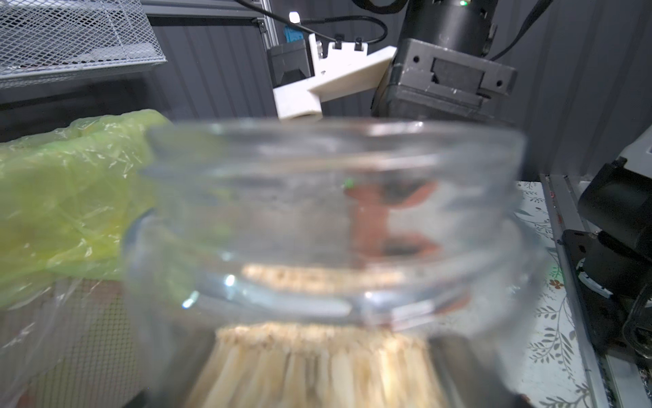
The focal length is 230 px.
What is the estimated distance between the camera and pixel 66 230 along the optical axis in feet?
0.451

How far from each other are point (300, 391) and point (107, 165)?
0.181 m

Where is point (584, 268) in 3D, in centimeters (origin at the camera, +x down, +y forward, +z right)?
(8.4, 31.3, 35.6)

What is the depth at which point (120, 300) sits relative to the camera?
0.561 feet

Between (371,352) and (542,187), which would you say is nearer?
(371,352)

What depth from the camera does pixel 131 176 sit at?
169 millimetres

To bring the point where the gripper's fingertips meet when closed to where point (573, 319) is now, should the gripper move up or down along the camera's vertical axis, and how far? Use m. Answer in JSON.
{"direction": "down", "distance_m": 0.084}

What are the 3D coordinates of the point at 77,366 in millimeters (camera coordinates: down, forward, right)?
(106, 158, -173)

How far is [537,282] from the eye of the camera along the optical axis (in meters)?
0.330

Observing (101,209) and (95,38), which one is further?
(95,38)

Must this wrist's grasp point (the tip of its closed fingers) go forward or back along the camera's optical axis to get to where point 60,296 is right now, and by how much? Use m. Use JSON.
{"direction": "forward", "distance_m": 0.039}

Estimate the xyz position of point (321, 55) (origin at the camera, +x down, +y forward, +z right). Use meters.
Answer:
(-0.094, 0.155, -0.003)

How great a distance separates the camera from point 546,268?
347mm

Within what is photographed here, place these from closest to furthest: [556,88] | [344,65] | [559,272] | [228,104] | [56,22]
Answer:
1. [344,65]
2. [559,272]
3. [56,22]
4. [556,88]
5. [228,104]

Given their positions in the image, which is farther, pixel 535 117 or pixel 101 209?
pixel 535 117

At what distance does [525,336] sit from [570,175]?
1.494 feet

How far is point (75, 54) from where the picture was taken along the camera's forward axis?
368 millimetres

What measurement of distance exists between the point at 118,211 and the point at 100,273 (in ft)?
0.127

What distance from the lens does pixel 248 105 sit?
2.335 ft

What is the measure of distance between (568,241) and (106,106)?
2.819ft

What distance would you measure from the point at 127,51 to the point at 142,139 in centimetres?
34.5

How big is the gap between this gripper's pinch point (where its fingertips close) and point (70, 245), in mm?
164

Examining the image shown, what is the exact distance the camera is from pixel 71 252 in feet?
0.453

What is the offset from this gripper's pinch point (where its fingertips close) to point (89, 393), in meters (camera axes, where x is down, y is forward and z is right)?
(0.082, 0.074, -0.176)

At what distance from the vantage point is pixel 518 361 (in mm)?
256

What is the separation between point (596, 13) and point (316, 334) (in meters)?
0.672

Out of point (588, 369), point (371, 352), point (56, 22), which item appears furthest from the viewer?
point (56, 22)
